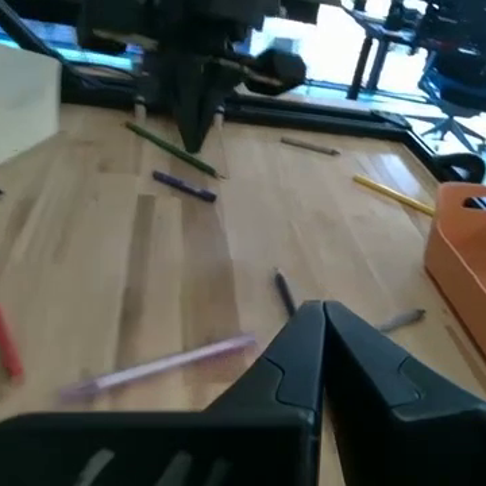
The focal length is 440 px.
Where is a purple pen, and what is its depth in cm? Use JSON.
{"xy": [92, 386], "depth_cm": 26.6}
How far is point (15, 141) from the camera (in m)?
0.45
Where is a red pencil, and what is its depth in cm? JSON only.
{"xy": [11, 362], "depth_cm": 26.4}
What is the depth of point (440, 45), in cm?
221.7
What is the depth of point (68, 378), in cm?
26.9
